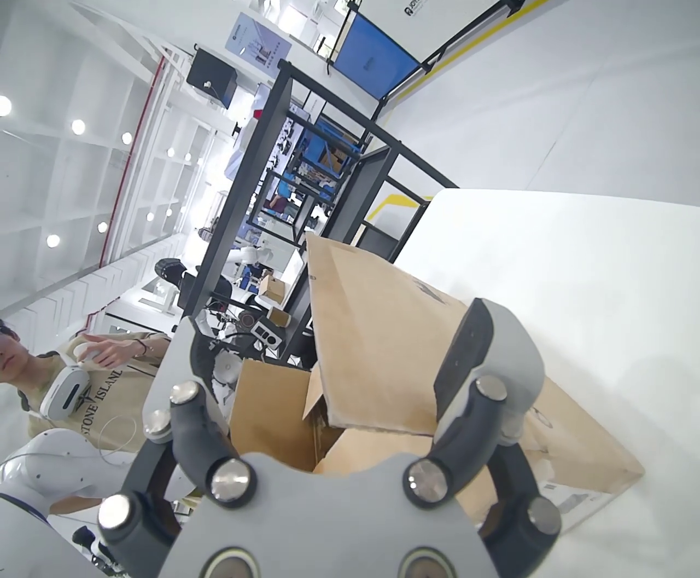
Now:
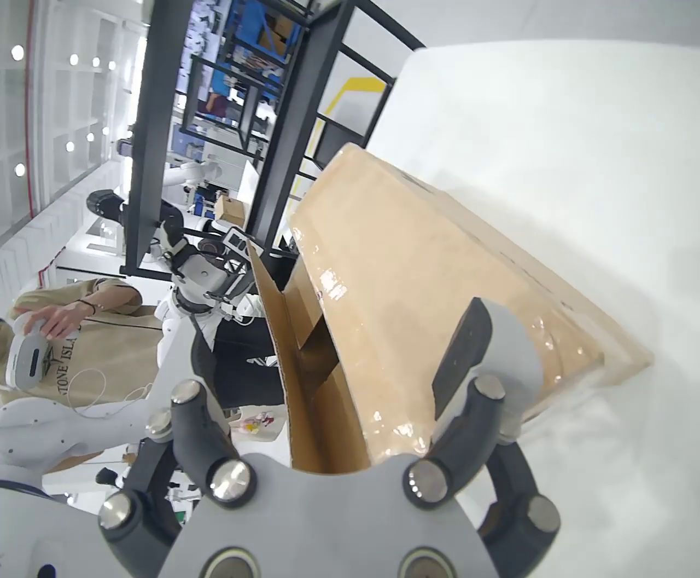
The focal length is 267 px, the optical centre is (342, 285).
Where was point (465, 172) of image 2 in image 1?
[481, 286]
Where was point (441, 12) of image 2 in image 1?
[471, 149]
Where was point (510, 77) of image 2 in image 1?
[518, 216]
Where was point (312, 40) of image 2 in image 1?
[363, 171]
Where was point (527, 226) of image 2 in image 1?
[534, 338]
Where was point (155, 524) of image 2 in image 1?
on the gripper
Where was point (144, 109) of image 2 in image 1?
[230, 207]
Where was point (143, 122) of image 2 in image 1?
[226, 216]
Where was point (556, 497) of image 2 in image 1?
out of view
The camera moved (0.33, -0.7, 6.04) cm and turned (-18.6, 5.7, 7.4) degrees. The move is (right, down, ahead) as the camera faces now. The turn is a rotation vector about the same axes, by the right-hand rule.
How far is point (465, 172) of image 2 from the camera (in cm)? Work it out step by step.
Match in image 1: (481, 286)
Lens distortion: small
Without the rotation = (481, 286) rotated by (18.6, -5.7, -7.4) degrees = (449, 181)
Shift in x = 449 - 465 = -16 px
Pixels from centre = 449 - 342 = 107 px
Depth = (focal length · move right - pixels from centre · move ahead) / shift = (267 · 0.33 - 107 · 6.04) / (-16) = (88.11 - 646.28) / (-16) = -558.17 / (-16) = 34.9 cm
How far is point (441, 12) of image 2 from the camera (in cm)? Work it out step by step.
Match in image 1: (471, 149)
Lens distortion: too large to triangulate
Depth ≈ 122.4 cm
